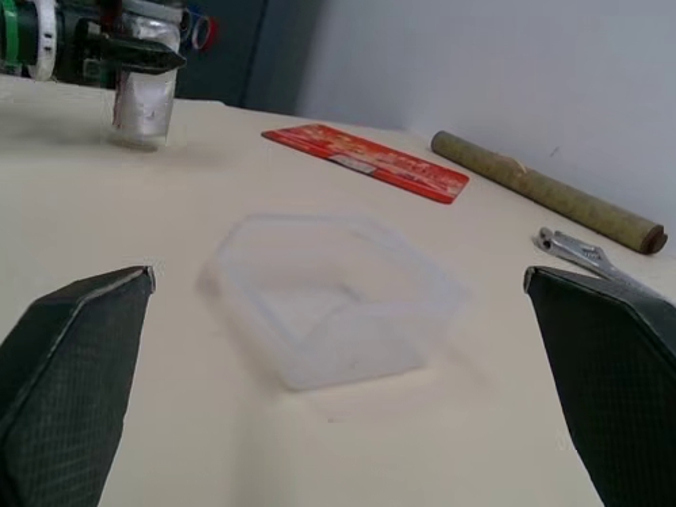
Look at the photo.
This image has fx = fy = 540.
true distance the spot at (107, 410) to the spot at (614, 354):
7.2 centimetres
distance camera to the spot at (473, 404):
28.0 centimetres
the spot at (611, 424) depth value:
7.6 centimetres
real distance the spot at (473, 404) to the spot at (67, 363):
24.8 centimetres
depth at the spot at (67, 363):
6.5 centimetres
